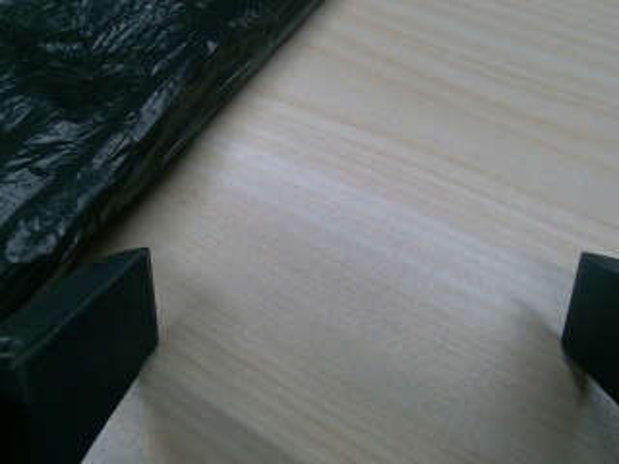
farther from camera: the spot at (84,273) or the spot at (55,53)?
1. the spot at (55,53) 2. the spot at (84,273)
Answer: 1
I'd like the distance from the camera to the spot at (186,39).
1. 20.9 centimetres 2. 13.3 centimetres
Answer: 2
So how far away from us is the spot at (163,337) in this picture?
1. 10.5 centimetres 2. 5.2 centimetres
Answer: 1
